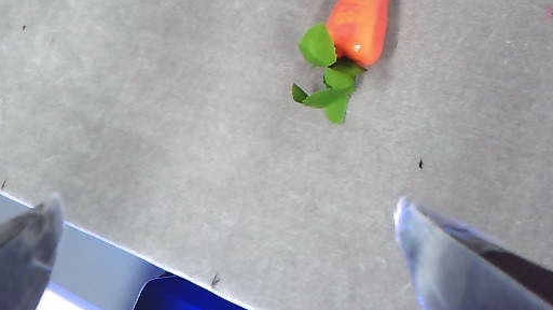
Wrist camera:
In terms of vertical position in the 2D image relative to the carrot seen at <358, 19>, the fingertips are further down.
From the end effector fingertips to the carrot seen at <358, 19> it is 234 millimetres.
